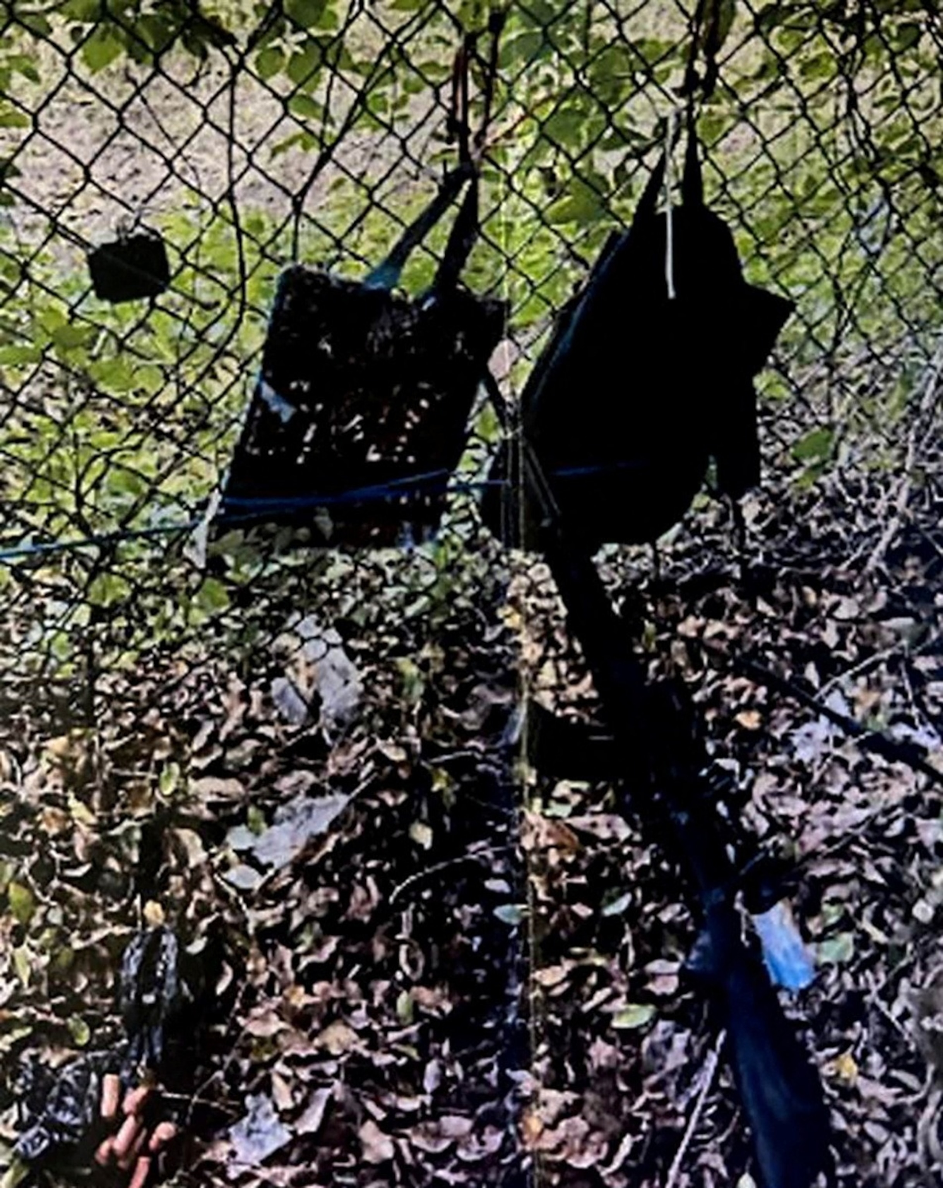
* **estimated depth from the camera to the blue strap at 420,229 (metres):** 2.53
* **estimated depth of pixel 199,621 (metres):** 2.47
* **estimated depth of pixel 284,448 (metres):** 2.50
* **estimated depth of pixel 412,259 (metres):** 2.54
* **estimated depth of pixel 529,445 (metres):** 2.69
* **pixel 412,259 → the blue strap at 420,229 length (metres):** 0.04
